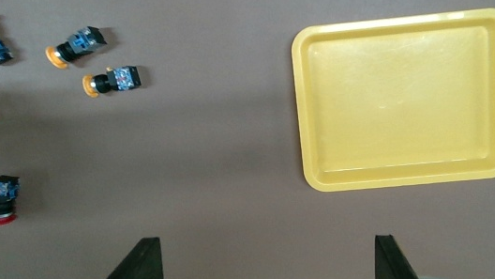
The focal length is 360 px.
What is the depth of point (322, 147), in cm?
60.7
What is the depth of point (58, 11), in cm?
58.8
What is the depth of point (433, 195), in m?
0.613
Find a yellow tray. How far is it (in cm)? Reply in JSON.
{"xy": [408, 100], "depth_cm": 58.8}
